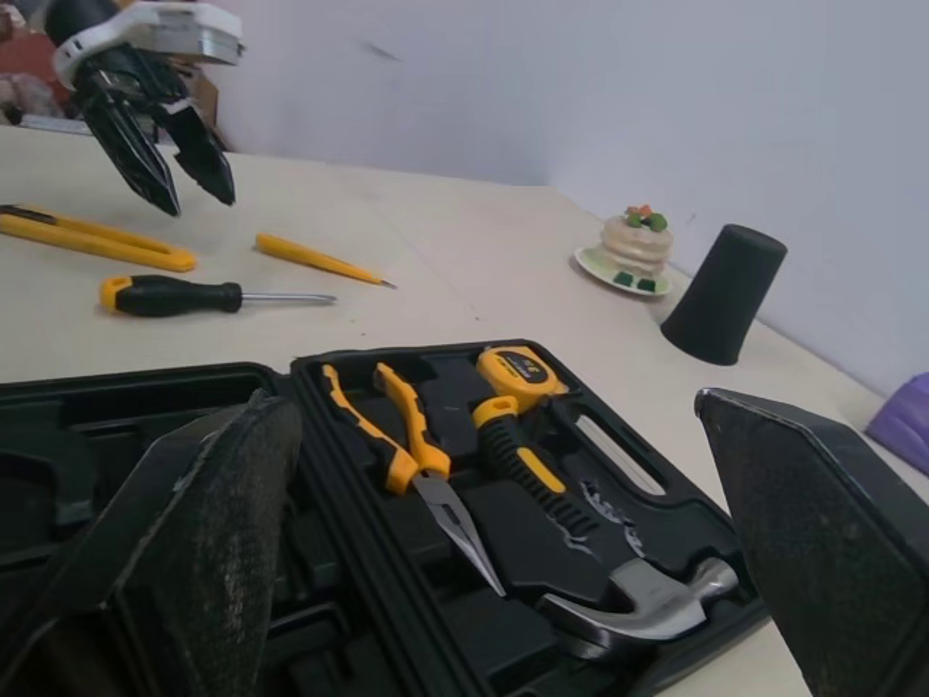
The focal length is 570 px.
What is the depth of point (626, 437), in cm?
34.2
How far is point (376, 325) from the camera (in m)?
0.433
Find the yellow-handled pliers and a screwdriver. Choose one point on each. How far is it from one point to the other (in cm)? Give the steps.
Yellow-handled pliers: at (421, 465), depth ~ 28.0 cm
Screwdriver: at (142, 296), depth ~ 35.8 cm
Offset in the image plane ~ 20.4 cm
Depth offset = 35.8 - 28.0 = 7.8 cm
Distance = sqrt(offset in the image plane**2 + depth offset**2) = sqrt(20.4**2 + 7.8**2) = 21.8 cm
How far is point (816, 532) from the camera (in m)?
0.069
